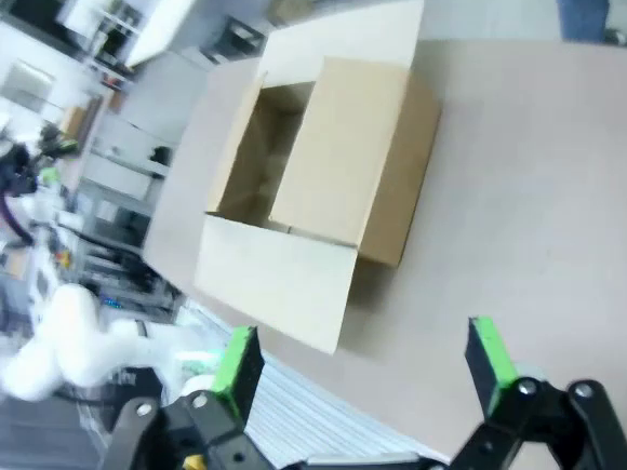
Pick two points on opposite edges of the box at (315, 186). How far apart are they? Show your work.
True size ≈ 37.7 cm
Edges: (276, 327), (351, 60)
Size in the image = √((351 - 276)² + (327 - 60)²) = 277 px
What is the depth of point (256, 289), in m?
0.553
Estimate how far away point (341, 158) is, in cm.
47.8
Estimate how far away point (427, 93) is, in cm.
52.0
